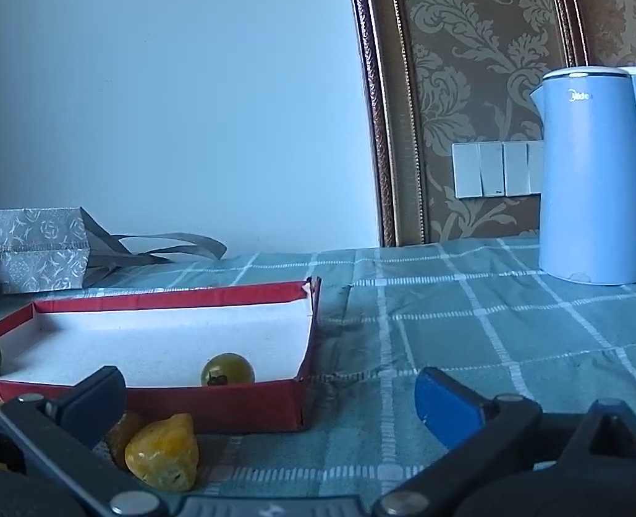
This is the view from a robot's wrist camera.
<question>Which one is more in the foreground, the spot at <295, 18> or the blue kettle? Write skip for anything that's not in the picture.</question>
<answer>The nearer one is the blue kettle.</answer>
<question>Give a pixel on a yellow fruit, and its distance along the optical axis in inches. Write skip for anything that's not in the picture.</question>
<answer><162, 453>, 8 in</answer>
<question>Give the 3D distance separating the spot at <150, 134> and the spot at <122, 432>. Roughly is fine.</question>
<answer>I get 29 in.</answer>
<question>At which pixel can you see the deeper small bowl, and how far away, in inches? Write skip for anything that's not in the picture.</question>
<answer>skip</answer>
